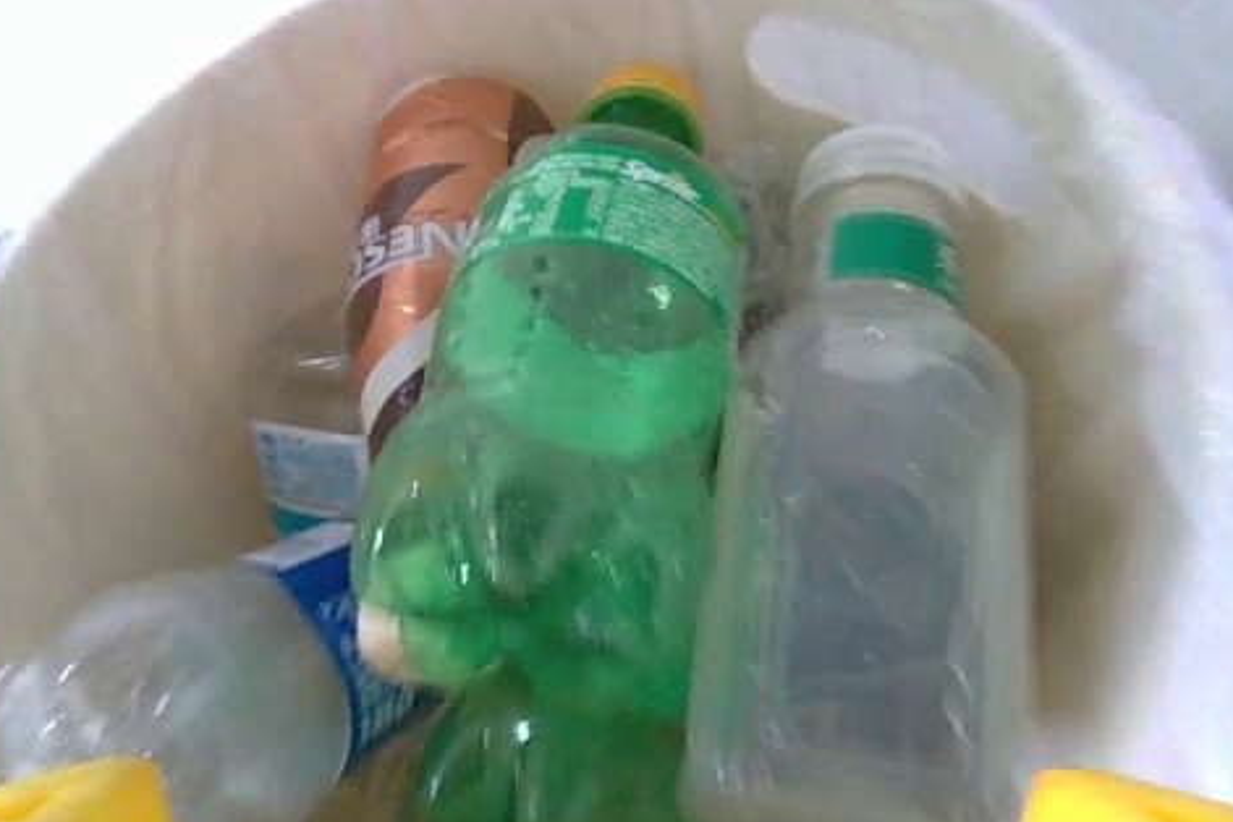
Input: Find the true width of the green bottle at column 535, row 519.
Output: 2.2 inches
